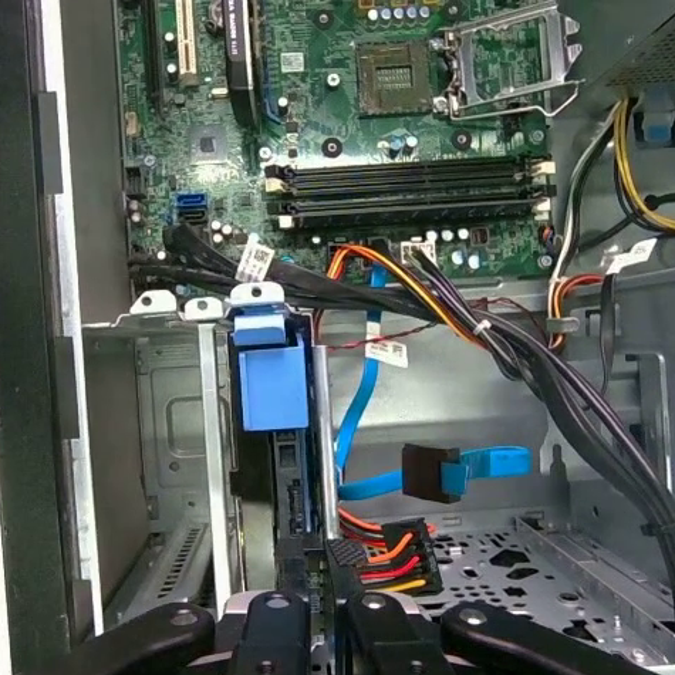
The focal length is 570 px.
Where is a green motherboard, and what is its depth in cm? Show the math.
Location: (337, 117)
Edge pixels: (124, 139), (546, 139)
Size in the image = 546 − 124 = 422 px
Physical size ≈ 24.4 cm
Depth = focal length × physical size / size in the image = 570 × 24.4 / 422 = 33.0 cm
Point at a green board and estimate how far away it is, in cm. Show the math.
Location: (309, 39)
Edge pixels: (125, 139), (546, 139)
Size in the image = 546 − 125 = 421 px
Physical size ≈ 24.3 cm
Depth = focal length × physical size / size in the image = 570 × 24.3 / 421 = 32.9 cm
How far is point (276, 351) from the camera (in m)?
0.184
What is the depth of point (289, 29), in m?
0.326
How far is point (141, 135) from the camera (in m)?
0.325
